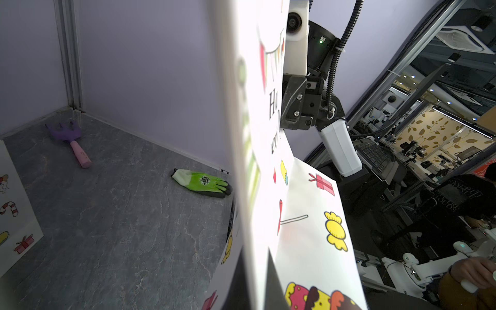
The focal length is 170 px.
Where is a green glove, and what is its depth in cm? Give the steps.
Pixel: (199, 182)
Edge pixels: (171, 174), (231, 191)
Size in pixels = √((231 - 171)² + (191 - 174)²) = 62 px
Real size ≈ 23.8 cm
Depth = focal length × real size / size in pixels = 170 × 23.8 / 62 = 65.3 cm
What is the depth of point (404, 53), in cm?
55.6
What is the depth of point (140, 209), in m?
0.53
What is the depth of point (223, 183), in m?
0.73
